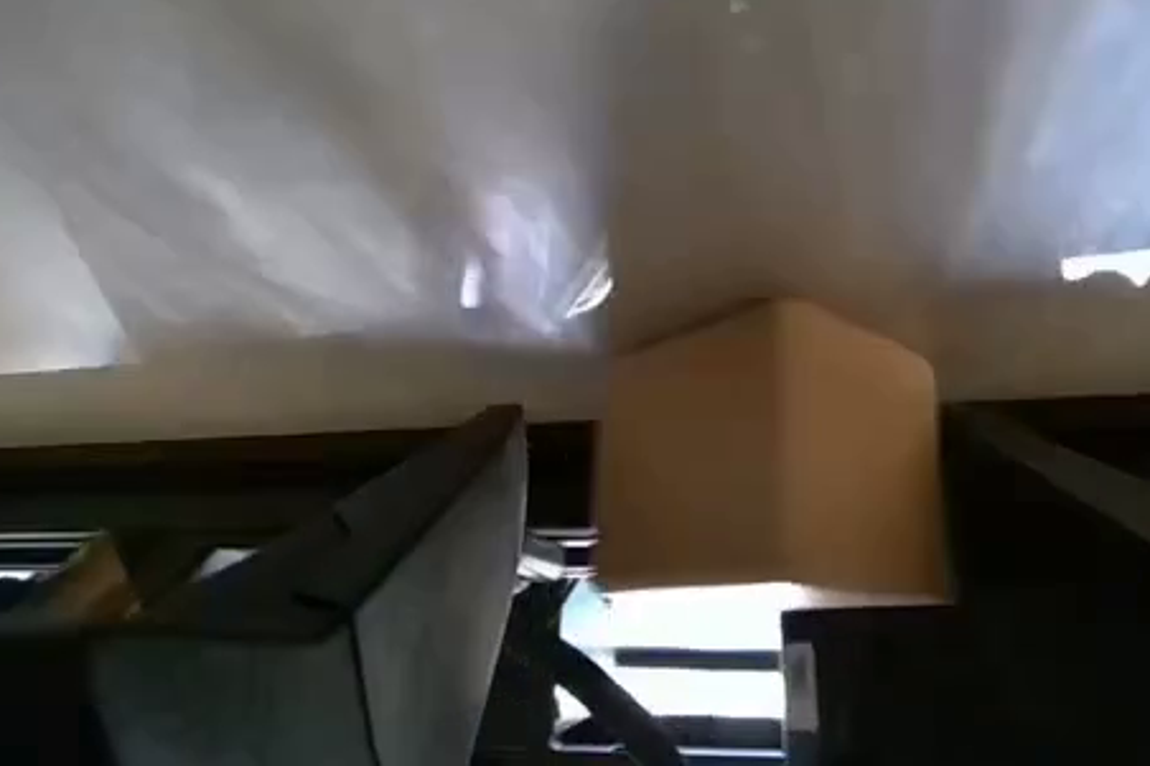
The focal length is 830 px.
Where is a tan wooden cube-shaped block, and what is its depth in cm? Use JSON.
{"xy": [764, 449], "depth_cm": 8.5}
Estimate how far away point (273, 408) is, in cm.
12.8
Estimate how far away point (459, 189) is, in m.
0.071
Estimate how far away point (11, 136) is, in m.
0.066
